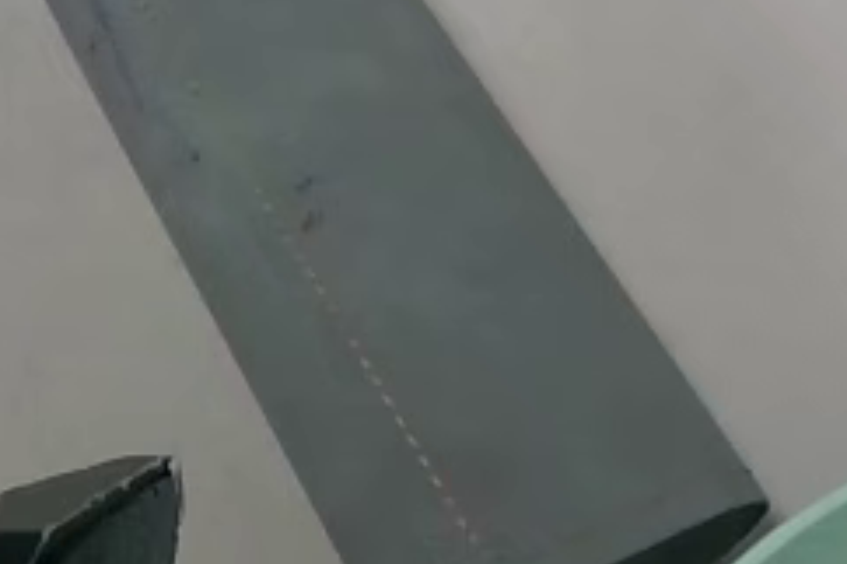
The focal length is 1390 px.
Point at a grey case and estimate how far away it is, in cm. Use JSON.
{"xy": [512, 464], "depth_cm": 21.2}
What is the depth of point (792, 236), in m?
0.26
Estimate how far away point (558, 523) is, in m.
0.21
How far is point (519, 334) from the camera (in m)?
0.22
